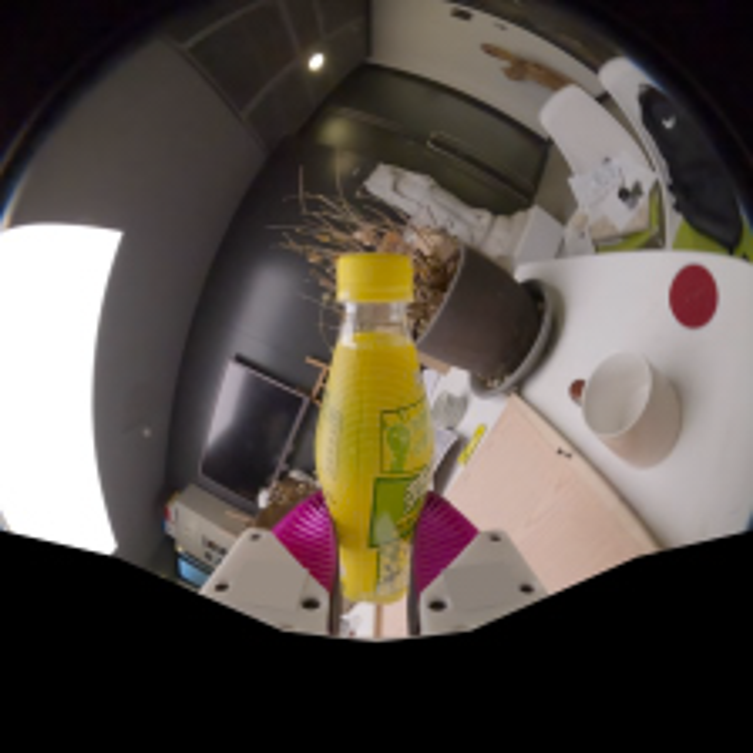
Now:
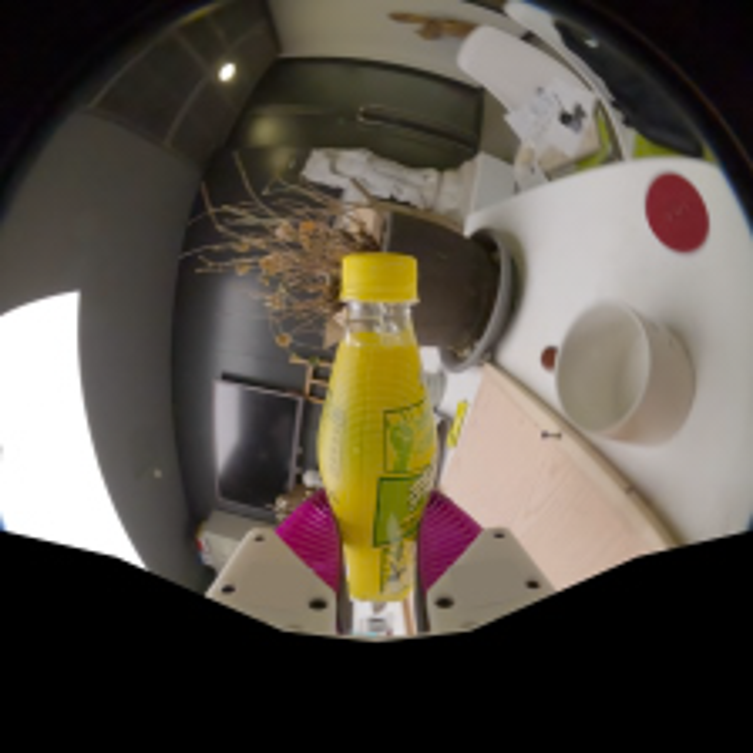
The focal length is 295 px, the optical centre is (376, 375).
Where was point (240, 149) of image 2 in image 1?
[309, 143]
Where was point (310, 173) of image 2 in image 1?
[373, 185]
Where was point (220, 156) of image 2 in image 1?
[288, 144]
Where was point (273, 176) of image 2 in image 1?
[335, 179]
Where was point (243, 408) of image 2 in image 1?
[245, 393]
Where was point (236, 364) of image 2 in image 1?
[252, 349]
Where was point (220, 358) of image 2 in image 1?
[238, 338]
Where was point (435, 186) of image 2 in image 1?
[485, 228]
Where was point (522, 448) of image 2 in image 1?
[533, 468]
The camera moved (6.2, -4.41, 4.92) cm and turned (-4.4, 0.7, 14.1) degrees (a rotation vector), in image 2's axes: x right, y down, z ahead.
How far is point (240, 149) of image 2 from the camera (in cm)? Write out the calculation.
Same point in image 1: (309, 143)
Lens distortion: too large to triangulate
Depth ~ 209.0 cm
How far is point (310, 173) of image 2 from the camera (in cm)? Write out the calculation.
Same point in image 1: (373, 185)
Lens distortion: too large to triangulate
Depth ~ 178.0 cm
